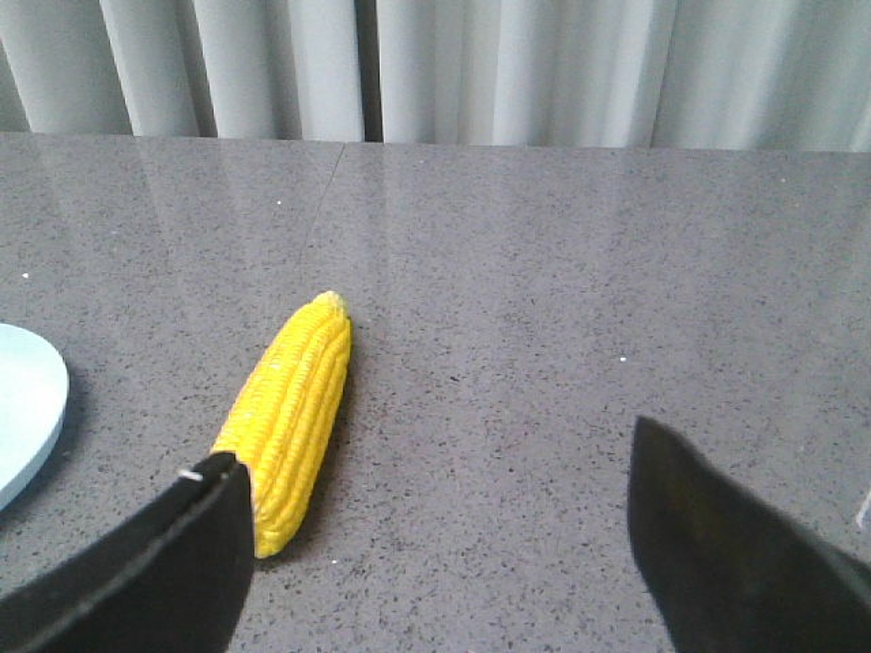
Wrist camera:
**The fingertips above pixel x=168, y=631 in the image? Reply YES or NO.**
YES

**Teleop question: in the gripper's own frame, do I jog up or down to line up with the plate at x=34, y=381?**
down

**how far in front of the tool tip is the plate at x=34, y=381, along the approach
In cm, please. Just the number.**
24.2

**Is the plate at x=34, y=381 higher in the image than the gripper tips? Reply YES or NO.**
YES

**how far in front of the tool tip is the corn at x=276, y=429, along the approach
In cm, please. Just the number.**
16.8

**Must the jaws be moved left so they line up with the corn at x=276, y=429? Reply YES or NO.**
YES

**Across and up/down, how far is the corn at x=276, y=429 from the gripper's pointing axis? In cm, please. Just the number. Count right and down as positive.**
-7.4, 8.7

